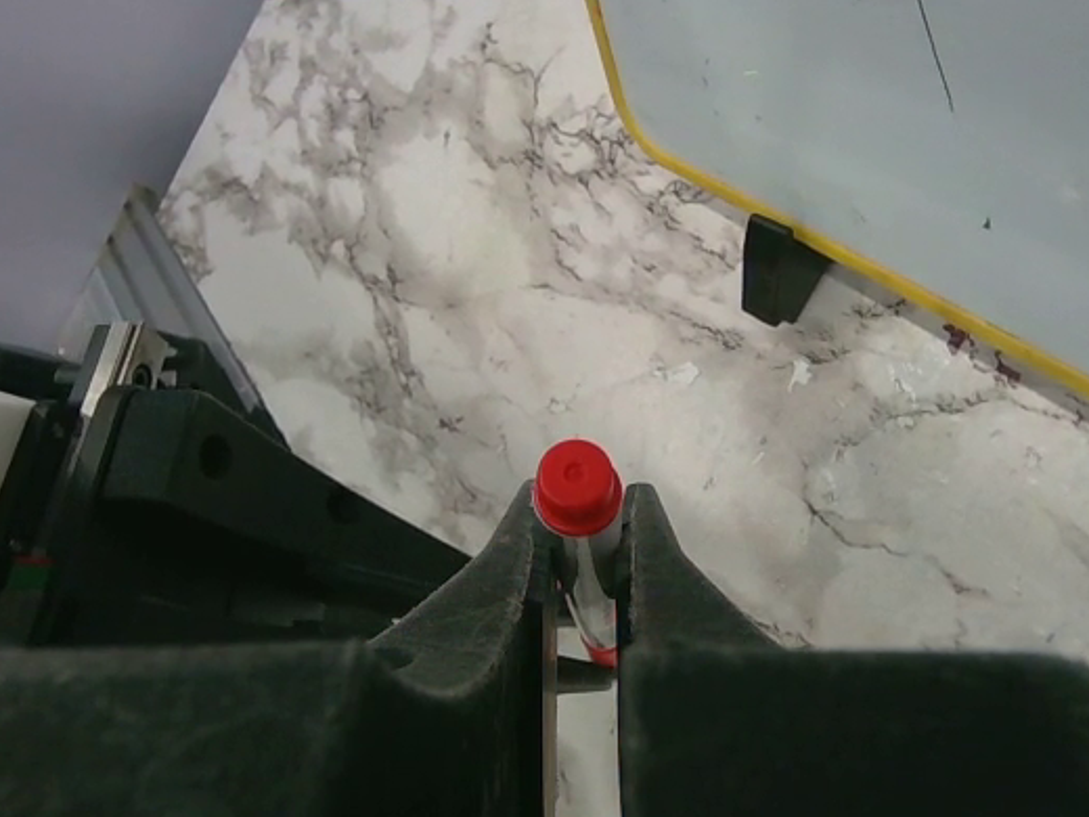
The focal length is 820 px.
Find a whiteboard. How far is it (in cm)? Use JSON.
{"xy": [1014, 99], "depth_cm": 14.5}
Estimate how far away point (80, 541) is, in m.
0.127
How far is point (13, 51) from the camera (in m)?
0.502
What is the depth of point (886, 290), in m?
0.231
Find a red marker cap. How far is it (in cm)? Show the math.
Position in the image: (576, 487)
Edges: (578, 440), (578, 535)
Apparent span = 535 - 440 = 95 px
Physical span ≈ 1.3 cm
Distance = focal length · physical span / apparent span = 820 · 1.3 / 95 = 11.2 cm
